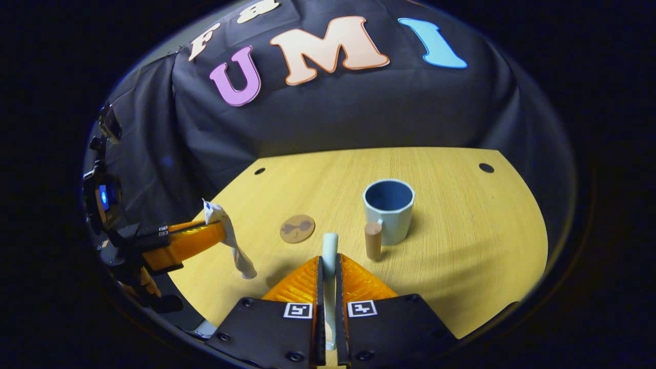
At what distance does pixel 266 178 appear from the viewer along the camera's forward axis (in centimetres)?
59.8

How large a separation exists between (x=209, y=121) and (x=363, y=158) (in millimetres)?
717

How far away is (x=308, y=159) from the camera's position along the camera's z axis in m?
0.645

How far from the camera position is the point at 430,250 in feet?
0.727

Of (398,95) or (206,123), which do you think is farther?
(206,123)

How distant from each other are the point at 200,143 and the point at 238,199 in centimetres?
44.5

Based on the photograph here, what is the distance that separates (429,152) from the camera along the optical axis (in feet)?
1.570

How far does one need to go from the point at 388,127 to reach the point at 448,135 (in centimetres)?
22.5

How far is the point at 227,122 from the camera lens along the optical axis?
582mm

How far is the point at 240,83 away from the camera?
451 millimetres

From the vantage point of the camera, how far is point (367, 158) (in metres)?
0.546

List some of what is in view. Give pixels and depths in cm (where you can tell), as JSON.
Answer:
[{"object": "wooden handle", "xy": [373, 239], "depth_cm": 19.0}, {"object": "round brown coaster", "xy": [297, 228], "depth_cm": 34.4}, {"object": "wooden table", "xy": [462, 231], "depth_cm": 22.4}, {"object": "pale toothbrush", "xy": [330, 246], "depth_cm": 13.5}, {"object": "pale cup", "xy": [388, 210]}, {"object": "tube", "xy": [238, 253], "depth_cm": 18.7}]

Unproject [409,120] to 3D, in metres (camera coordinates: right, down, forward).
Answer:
(0.265, -0.253, 0.448)

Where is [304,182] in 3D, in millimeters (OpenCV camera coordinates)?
(-75, -23, 510)

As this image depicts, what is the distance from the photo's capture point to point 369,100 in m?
0.439

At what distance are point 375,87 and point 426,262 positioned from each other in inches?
20.66

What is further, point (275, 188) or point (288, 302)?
point (275, 188)

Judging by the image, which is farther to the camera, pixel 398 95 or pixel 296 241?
pixel 398 95
